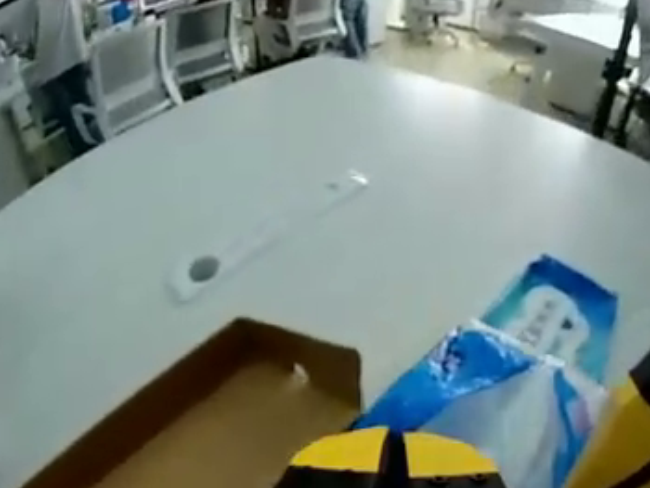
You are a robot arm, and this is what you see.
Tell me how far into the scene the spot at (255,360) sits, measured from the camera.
The depth is 33.9cm.
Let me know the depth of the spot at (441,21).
The camera is 402.0cm from the spot at (441,21).
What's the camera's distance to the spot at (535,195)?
Approximately 49.9cm.
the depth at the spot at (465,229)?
46.3cm, roughly.
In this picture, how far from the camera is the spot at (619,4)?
Roughly 262.2cm from the viewpoint.
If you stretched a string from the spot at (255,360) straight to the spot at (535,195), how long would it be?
That's roughly 43.2cm.
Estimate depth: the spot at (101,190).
Estimated at 64.8cm.
